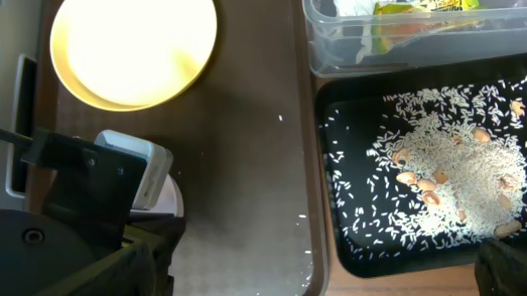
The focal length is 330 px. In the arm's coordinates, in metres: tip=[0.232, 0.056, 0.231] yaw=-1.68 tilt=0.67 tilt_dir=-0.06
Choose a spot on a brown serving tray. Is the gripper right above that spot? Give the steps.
Brown serving tray: at (249, 267)
Spot straight below the gripper: (317, 241)
Offset right in the image ≈ -0.067 m
Offset up in the image ≈ -0.025 m
Image right, in the arm's axes = (cos(yaw), sin(yaw)) = (cos(-1.68), sin(-1.68)) = (-0.109, -0.994)
Image up, in the arm's axes = (-sin(yaw), cos(yaw)) = (0.994, -0.109)
Move = offset right · image right + offset up · image up = -0.067 · (-0.109, -0.994) + (-0.025) · (0.994, -0.109) = (-0.018, 0.069) m
Goal = tip + move = (0.232, 0.056) + (-0.018, 0.069) = (0.214, 0.125) m
Distance to move = √((-0.018)² + 0.069²) = 0.071 m
Lined up (within 0.02 m)? 0.071 ≥ 0.02, so no
